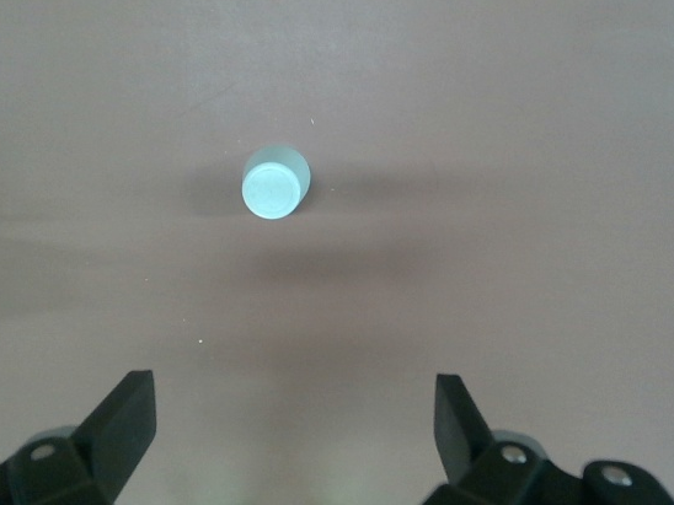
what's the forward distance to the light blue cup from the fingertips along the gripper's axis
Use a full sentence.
The light blue cup lies ahead of the gripper tips, along the gripper axis, by 29.9 centimeters.
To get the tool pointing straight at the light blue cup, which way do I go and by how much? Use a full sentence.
For the TCP to aim directly at the light blue cup, the required in-plane correction is 3.8 centimeters to the left and 6.0 centimeters up.
